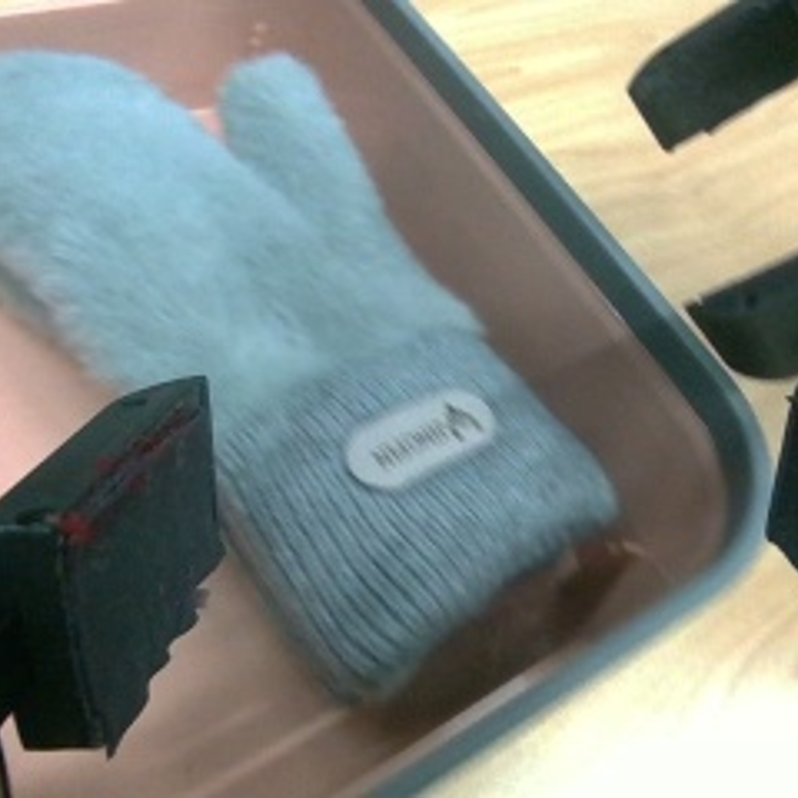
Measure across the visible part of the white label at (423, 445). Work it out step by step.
True span ≈ 1.7 cm
Edges: (403, 405), (436, 471)
Span in the image = √((436 - 403)² + (471 - 405)²) = 74 px
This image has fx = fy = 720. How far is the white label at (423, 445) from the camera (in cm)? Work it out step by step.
Depth = focal length × true span / span in the image = 720 × 1.7 / 74 = 16.5 cm
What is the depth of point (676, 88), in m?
0.18
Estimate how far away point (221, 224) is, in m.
0.19
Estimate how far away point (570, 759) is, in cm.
19.7
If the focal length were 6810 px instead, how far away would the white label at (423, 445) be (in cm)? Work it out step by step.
Depth = focal length × true span / span in the image = 6810 × 1.7 / 74 = 156.4 cm
